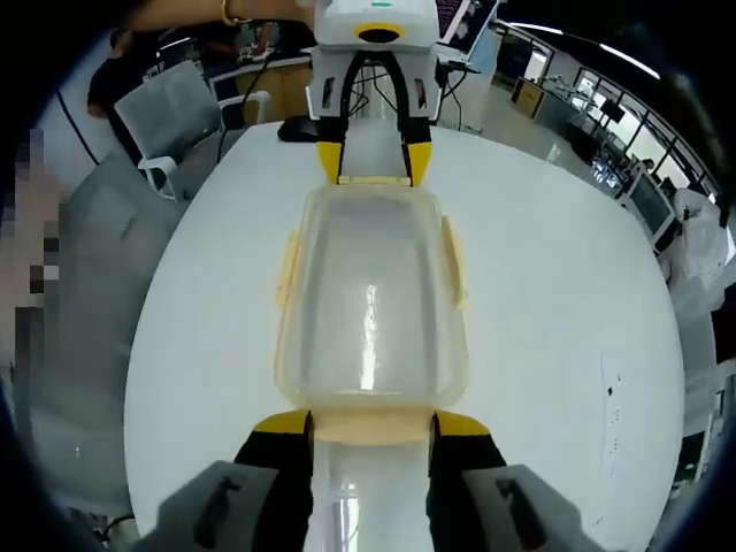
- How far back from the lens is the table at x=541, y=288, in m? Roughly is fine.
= 0.23
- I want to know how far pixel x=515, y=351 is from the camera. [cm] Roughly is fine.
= 20
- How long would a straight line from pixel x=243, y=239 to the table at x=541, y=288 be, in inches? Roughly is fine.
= 14
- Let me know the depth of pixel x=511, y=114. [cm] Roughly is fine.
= 237
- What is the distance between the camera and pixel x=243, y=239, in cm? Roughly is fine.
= 24
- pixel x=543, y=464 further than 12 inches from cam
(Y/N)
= N.
